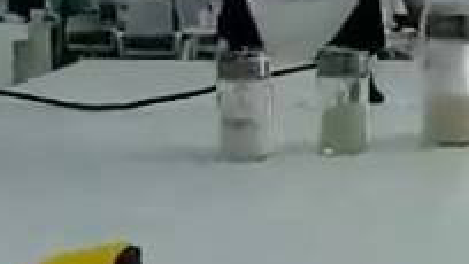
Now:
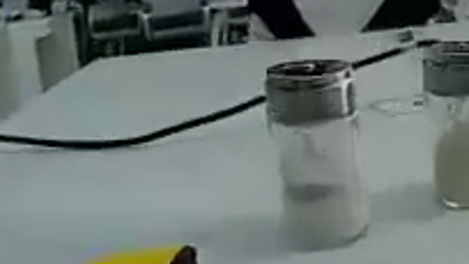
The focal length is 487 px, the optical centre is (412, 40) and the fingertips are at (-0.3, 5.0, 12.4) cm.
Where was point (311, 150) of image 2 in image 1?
[242, 101]
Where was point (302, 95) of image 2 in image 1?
[239, 63]
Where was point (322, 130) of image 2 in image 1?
[250, 89]
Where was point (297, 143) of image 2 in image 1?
[233, 97]
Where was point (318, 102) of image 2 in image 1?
[249, 68]
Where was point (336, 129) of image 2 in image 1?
[260, 89]
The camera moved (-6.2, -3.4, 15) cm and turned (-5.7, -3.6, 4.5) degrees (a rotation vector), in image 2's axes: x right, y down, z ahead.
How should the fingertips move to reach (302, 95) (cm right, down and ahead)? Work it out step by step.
Same point in image 1: (239, 63)
Lens distortion: small
Corrected for the turn = (239, 63) rotated by (5.7, 3.6, -4.5) degrees = (273, 27)
Shift in y = 27 - 95 = -68 px
Pixels from centre = 27 - 40 = -13 px
Depth = (focal length × move down - pixels from centre × move ahead) / shift = (487 × (-3.4) - (-13) × 15) / (-68) = (-1655.8 - (-195)) / (-68) = -1460.8 / (-68) = 21.5 cm
Right of the camera ≈ -5.0 cm
Down from the camera ≈ 2.5 cm
Offset = (right, down, depth) - fingertips = (-5.0, 2.5, 21.5) - (-0.3, 5.0, 12.4) = (-4.7, -2.5, 9.1) cm
Between the fingers? no
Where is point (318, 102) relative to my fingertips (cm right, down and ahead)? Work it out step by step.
Same point in image 1: (249, 68)
Lens distortion: small
Corrected for the turn = (249, 68) rotated by (5.7, 3.6, -4.5) degrees = (283, 31)
Shift in y = 31 - 102 = -71 px
Pixels from centre = 31 - 40 = -9 px
Depth = (focal length × move down - pixels from centre × move ahead) / shift = (487 × (-3.4) - (-9) × 15) / (-71) = (-1655.8 - (-135)) / (-71) = -1520.8 / (-71) = 21.4 cm
Right of the camera = (x - centre x) × depth / focal length = (318 - 412) × 21.4 / 487 = -4.1 cm
Down from the camera = (y - centre y) × depth / focal length = (102 - 40) × 21.4 / 487 = 2.7 cm
Offset = (right, down, depth) - fingertips = (-4.1, 2.7, 21.4) - (-0.3, 5.0, 12.4) = (-3.8, -2.3, 9.0) cm
Between the fingers? no
